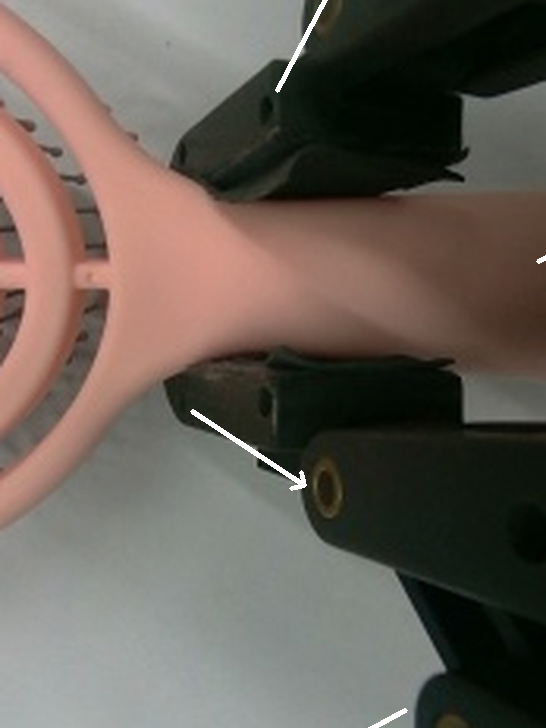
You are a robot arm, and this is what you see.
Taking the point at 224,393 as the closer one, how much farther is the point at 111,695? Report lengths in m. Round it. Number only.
0.03
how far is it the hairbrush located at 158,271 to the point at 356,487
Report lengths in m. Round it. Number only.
0.04
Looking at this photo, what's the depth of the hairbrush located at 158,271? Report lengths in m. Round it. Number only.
0.09
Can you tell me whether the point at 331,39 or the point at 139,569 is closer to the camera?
point at 331,39
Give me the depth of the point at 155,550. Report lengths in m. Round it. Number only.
0.11
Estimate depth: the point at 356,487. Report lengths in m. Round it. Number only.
0.07
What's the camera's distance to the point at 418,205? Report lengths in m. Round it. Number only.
0.09
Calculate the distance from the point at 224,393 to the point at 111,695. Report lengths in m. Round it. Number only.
0.06
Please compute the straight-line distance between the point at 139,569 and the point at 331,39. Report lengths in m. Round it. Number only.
0.08
